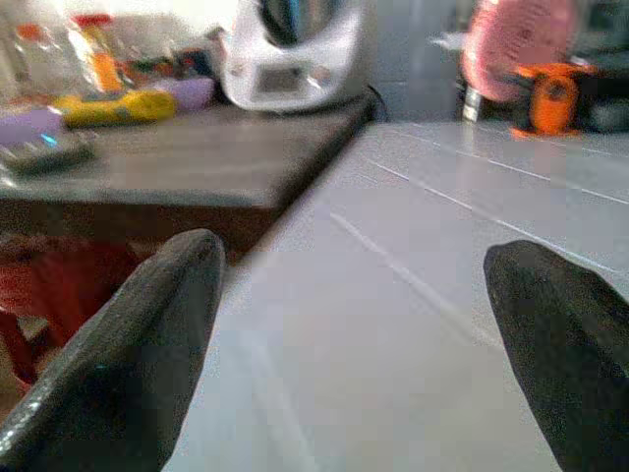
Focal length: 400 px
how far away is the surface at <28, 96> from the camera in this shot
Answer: 113.3 cm
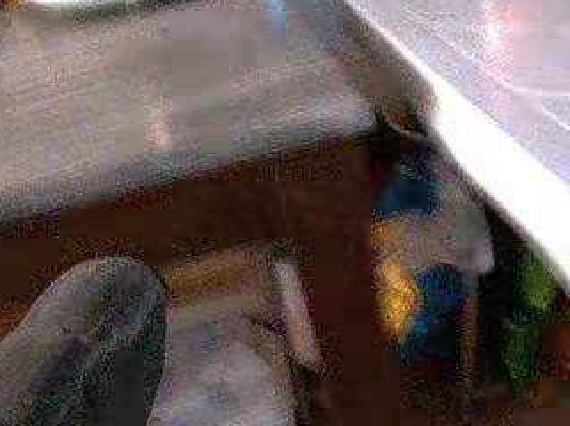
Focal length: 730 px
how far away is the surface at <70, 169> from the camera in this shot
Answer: 42.2 cm
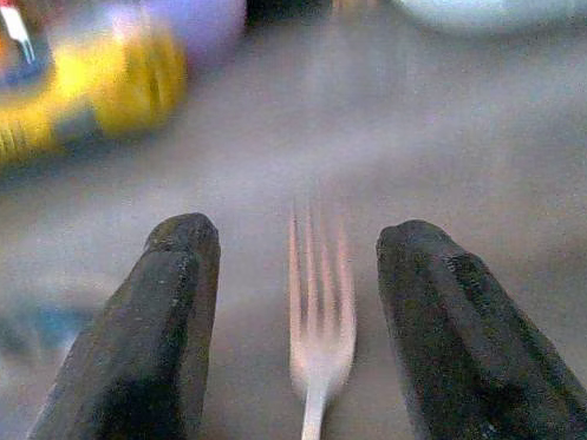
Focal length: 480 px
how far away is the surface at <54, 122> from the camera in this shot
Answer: 30.8 cm
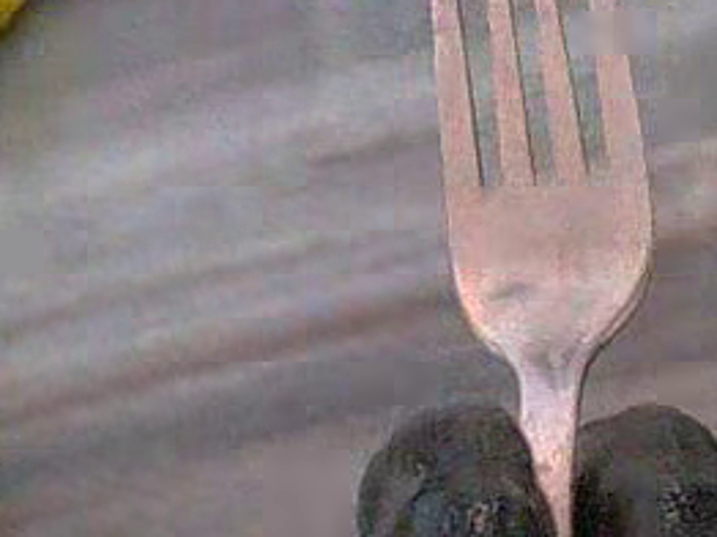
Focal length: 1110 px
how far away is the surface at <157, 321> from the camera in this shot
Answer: 23.0 cm
